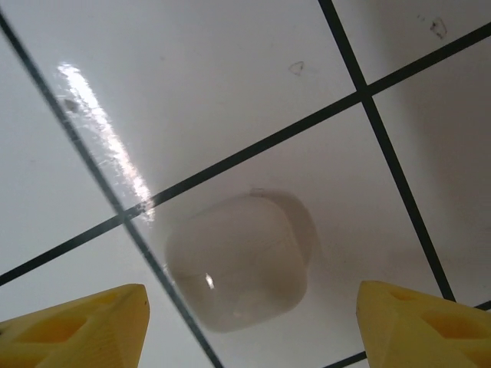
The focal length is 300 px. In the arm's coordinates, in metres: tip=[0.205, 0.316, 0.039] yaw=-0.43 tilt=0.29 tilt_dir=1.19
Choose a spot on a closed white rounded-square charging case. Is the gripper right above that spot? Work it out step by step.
Closed white rounded-square charging case: at (238, 264)
Spot straight below the gripper: (252, 283)
Offset right in the image ≈ -0.004 m
Offset up in the image ≈ 0.007 m
Image right, in the arm's axes = (cos(yaw), sin(yaw)) = (cos(-0.43), sin(-0.43)) = (0.909, -0.417)
Image up, in the arm's axes = (-sin(yaw), cos(yaw)) = (0.417, 0.909)
Move = offset right × image right + offset up × image up = -0.004 × (0.909, -0.417) + 0.007 × (0.417, 0.909) = (-0.001, 0.008) m
Target = tip + move = (0.205, 0.316) + (-0.001, 0.008) = (0.204, 0.324) m
Distance to move = √((-0.001)² + 0.008²) = 0.008 m
Lined up (within 0.02 m)? 0.008 < 0.02, so yes
